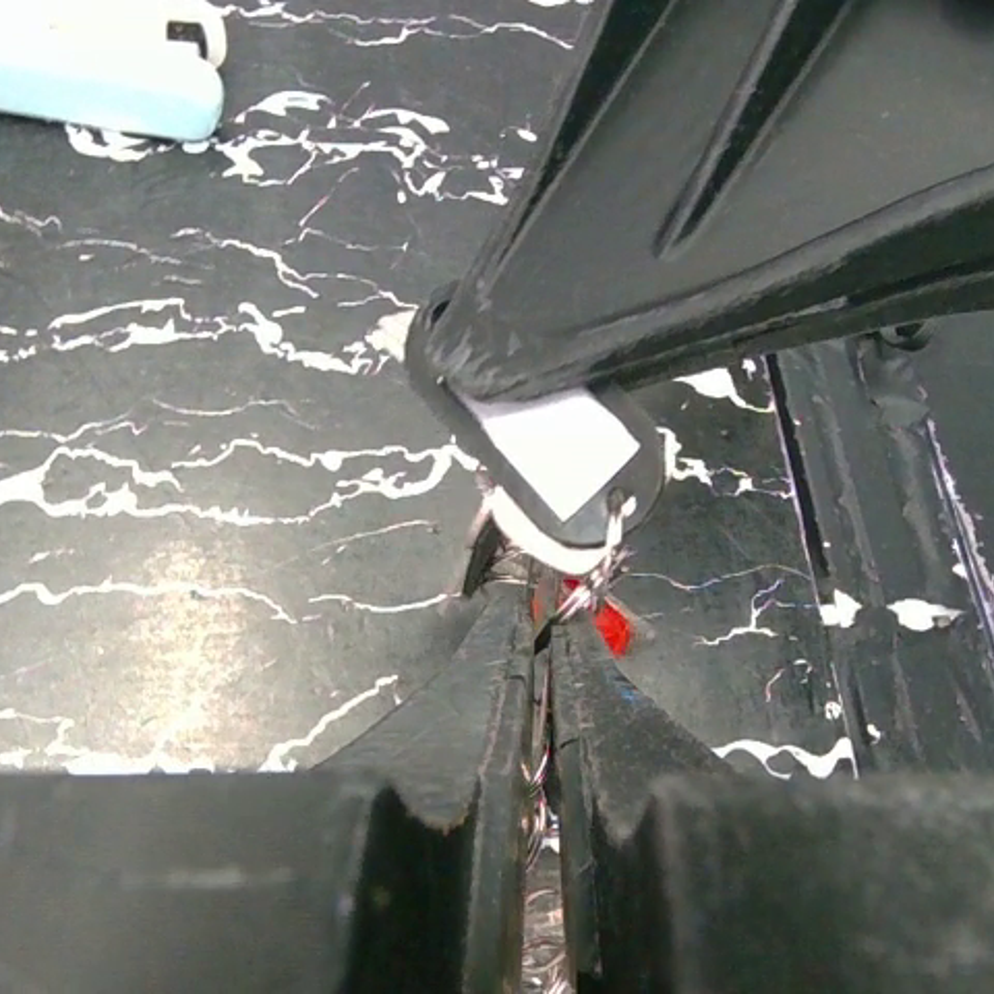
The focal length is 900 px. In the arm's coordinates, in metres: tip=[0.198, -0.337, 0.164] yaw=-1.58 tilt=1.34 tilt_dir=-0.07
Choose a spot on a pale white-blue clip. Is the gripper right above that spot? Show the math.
Pale white-blue clip: at (98, 63)
Going straight down, the gripper lands at: (541, 612)
Gap right in the image ≈ -0.144 m
Gap up in the image ≈ 0.244 m
Image right, in the arm's axes = (cos(yaw), sin(yaw)) = (cos(-1.58), sin(-1.58)) = (-0.009, -1.000)
Image up, in the arm's axes = (-sin(yaw), cos(yaw)) = (1.000, -0.009)
Move = gap right · image right + gap up · image up = -0.144 · (-0.009, -1.000) + 0.244 · (1.000, -0.009) = (0.245, 0.142) m
Goal = tip + move = (0.198, -0.337) + (0.245, 0.142) = (0.443, -0.195) m
Length of the move = √(0.245² + 0.142²) = 0.283 m
Lined up (within 0.02 m)? 0.283 ≥ 0.02, so no
